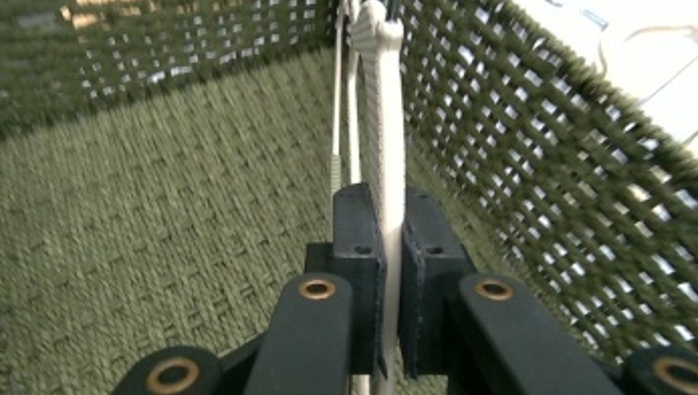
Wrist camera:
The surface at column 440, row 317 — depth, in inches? Its depth is about 3.0 inches.
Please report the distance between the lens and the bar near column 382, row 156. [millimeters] It's 76 millimeters away.
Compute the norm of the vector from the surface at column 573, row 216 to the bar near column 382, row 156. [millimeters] About 161 millimeters apart.
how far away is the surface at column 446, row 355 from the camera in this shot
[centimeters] Estimated at 7.5 centimeters.
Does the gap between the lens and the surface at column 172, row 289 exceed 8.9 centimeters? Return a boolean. true
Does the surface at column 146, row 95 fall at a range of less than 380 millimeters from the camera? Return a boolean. true
